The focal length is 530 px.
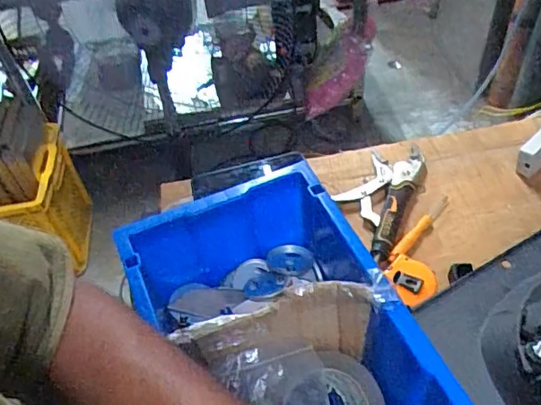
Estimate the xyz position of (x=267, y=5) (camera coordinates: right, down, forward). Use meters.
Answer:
(-0.007, -0.593, 1.593)

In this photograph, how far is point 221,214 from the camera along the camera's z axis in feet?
1.772

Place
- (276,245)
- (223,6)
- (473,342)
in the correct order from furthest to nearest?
1. (223,6)
2. (276,245)
3. (473,342)

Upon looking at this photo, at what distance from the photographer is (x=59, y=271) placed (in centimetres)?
35.7

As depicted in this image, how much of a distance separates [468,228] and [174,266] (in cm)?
38.6

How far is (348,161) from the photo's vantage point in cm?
78.3

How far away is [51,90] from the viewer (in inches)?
68.13

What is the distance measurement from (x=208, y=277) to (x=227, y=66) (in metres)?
1.411

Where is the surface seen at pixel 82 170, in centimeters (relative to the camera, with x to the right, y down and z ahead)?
(-62.7, -10.6, 180.2)

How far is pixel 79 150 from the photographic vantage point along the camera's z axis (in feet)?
5.691

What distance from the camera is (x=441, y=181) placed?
75.7 centimetres

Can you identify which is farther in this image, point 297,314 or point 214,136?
point 214,136

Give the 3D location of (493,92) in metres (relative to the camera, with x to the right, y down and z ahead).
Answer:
(0.803, -0.395, 1.853)

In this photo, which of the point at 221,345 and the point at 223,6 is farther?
the point at 223,6

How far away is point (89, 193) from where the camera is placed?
5.892 feet

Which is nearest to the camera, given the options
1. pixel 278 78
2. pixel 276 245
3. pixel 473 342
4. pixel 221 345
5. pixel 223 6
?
pixel 221 345

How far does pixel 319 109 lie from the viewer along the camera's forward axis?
1.837 metres

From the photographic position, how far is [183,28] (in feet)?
3.616

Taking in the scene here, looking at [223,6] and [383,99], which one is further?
[383,99]

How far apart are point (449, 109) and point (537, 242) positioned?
152.0 cm

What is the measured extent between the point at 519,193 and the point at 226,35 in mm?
1312

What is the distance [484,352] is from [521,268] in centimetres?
11.1

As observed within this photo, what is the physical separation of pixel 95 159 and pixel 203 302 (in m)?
1.300
